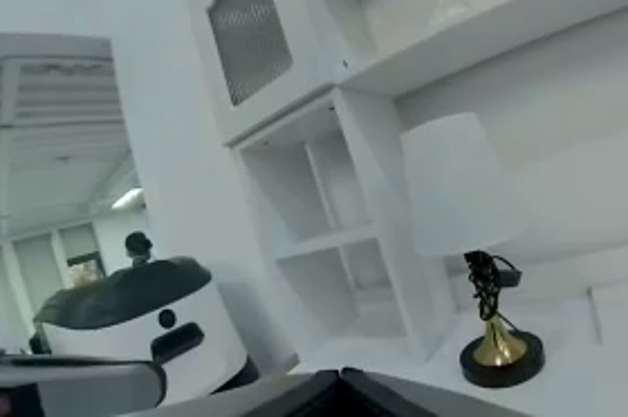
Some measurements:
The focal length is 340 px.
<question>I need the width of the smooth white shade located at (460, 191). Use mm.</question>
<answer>129 mm.</answer>
